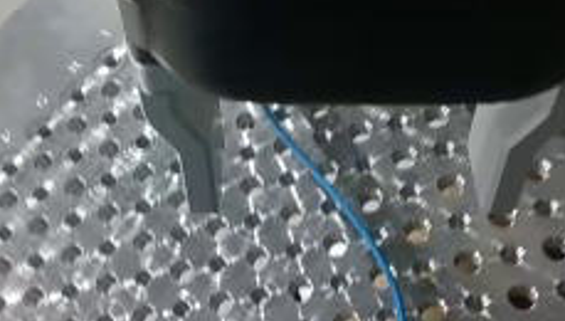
Give the depth of pixel x=144, y=272 relative to the camera. (in centimeters) A rough figure will do. Write numbers in words. Answer: twenty-seven centimetres
pixel x=193, y=277 further from lens than pixel x=20, y=154 Answer: no
what is distance between pixel x=277, y=208 and pixel x=193, y=277
(in centimeters) A rough figure will do. Write numbers in words. Answer: four centimetres
Does pixel x=558, y=149 fall at a range of less than 54 centimetres from the camera? Answer: yes
